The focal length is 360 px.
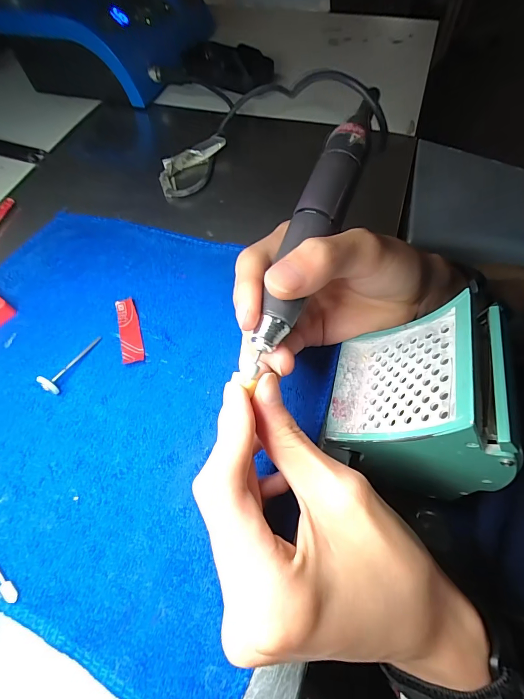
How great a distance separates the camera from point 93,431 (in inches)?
8.95

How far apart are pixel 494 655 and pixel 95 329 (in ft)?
0.959

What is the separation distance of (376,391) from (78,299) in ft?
0.744

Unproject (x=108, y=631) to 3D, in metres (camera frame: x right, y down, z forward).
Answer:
(-0.073, 0.136, 0.174)

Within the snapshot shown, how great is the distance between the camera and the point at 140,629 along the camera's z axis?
0.174 meters

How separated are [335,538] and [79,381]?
0.191 metres

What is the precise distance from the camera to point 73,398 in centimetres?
23.9

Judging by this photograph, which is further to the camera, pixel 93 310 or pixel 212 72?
pixel 212 72

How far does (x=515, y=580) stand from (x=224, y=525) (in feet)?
0.888

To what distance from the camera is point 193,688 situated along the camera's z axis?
0.162m

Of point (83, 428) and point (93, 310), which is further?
point (93, 310)

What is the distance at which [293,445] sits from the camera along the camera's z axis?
15.6 cm

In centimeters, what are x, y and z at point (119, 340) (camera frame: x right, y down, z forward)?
(-9.9, -0.6, 26.0)

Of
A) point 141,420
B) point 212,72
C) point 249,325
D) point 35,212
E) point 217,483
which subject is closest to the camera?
point 217,483

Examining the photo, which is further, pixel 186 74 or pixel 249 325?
pixel 186 74

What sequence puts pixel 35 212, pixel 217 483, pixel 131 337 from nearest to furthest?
pixel 217 483 < pixel 131 337 < pixel 35 212

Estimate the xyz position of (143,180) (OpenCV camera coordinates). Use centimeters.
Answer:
(-11.1, -15.9, 35.2)

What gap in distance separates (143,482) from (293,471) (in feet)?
0.335

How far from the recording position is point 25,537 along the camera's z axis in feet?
0.655

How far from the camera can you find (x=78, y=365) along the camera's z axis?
0.251 m

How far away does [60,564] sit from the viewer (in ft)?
0.629

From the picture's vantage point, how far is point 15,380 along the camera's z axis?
0.250 meters

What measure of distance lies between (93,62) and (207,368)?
37.1cm
